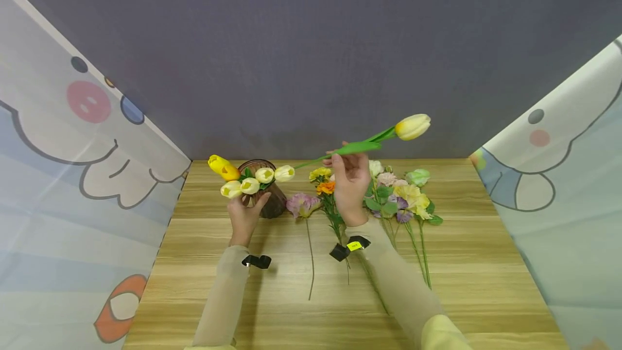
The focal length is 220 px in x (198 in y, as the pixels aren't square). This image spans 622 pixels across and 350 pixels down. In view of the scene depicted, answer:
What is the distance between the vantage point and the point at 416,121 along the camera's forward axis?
291mm

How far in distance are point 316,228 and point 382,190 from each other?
0.230m

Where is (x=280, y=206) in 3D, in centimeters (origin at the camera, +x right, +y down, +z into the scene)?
(-9.5, 10.5, 64.6)

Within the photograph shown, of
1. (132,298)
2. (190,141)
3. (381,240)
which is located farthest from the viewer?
(190,141)

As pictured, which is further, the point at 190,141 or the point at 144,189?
the point at 190,141

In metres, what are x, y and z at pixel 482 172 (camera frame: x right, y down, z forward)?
(0.564, -0.009, 0.728)

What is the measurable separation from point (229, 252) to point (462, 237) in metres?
0.627

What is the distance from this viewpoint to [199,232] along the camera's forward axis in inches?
25.68

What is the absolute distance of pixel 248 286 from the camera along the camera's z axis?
0.559 metres

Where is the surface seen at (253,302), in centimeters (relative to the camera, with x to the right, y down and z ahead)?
(-14.7, 35.2, 54.4)

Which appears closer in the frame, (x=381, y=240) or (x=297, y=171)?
(x=381, y=240)

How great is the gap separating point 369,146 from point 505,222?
60.9 cm

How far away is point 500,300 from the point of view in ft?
1.758

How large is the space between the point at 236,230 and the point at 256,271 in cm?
17.0

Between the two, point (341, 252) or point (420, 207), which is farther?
point (420, 207)

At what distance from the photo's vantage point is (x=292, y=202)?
651mm

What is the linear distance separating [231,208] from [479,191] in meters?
0.750

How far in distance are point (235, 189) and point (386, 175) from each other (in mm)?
482

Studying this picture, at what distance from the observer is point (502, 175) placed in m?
0.659

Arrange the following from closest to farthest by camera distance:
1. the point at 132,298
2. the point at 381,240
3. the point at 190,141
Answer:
the point at 381,240
the point at 132,298
the point at 190,141

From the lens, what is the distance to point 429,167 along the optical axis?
2.531 feet

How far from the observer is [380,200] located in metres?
0.647

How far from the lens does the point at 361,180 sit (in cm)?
37.3
